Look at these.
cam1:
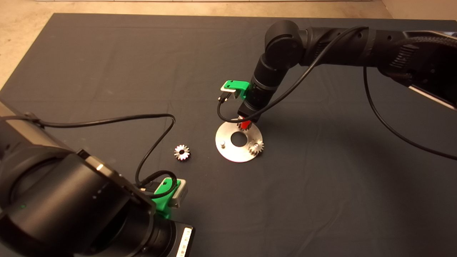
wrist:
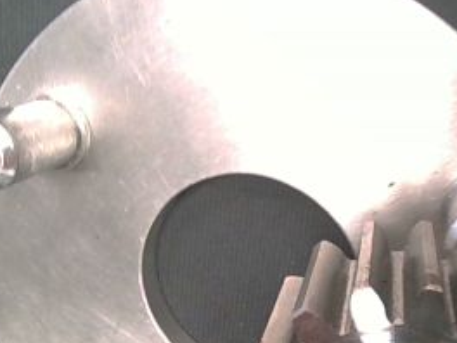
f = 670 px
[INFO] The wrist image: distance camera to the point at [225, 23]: 14.1 centimetres
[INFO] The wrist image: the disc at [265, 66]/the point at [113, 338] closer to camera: the disc at [265, 66]
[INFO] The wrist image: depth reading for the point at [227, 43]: 14.2 centimetres
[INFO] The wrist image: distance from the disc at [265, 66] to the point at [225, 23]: 1.2 centimetres
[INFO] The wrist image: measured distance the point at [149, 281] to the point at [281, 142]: 4.8 centimetres
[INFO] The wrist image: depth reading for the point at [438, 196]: 13.3 centimetres
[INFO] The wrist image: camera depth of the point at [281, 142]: 14.2 centimetres
